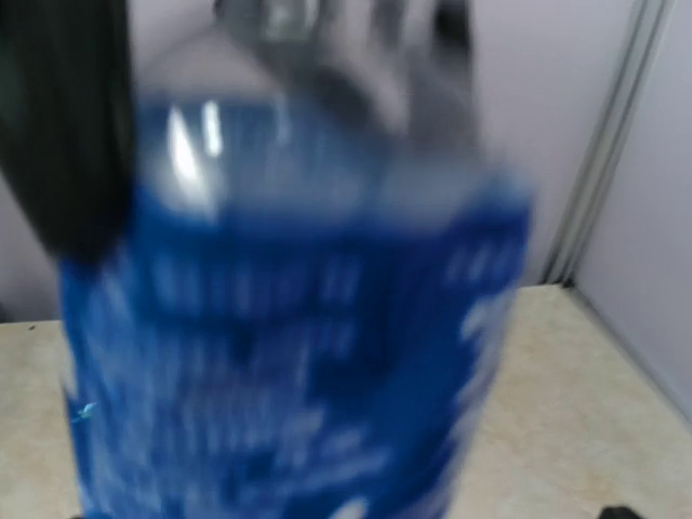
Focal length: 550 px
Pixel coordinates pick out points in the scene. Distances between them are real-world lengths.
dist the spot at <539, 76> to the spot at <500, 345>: 309 mm
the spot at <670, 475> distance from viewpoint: 468 mm
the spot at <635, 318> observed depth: 652 mm
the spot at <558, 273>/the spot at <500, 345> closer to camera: The spot at <500, 345>
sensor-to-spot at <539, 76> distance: 590 mm
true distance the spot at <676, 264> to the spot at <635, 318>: 98 mm
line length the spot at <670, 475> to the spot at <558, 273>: 347 mm
